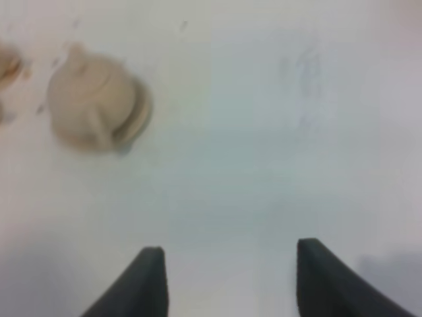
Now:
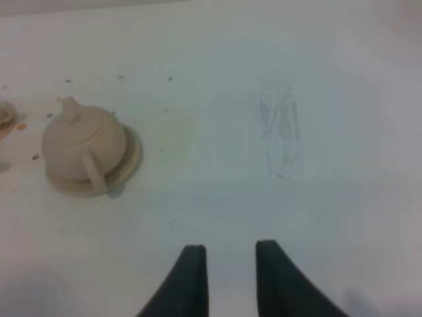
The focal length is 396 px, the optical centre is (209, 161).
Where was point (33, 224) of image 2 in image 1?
[40, 179]
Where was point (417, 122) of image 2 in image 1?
out of view
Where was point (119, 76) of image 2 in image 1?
[128, 21]
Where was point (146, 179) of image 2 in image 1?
[155, 137]
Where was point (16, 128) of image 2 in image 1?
[21, 75]
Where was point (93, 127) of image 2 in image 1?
[100, 81]
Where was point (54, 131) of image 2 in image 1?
[58, 83]
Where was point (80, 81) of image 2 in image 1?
[87, 25]
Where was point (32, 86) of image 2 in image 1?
[37, 30]
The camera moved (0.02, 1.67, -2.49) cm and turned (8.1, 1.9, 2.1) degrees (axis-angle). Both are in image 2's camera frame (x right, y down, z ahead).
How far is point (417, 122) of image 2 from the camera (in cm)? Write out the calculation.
Same point in image 1: out of view, so can't triangulate
Depth by eye ≈ 45.1 cm
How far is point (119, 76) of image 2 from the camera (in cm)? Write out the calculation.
Same point in image 1: (128, 21)
Lens distortion: small
Corrected for the turn = (128, 21) rotated by (-8.1, -1.9, -2.1) degrees = (114, 84)
Disparity in y = 84 - 76 = 8 px, too small to triangulate
Depth by eye ≈ 55.1 cm
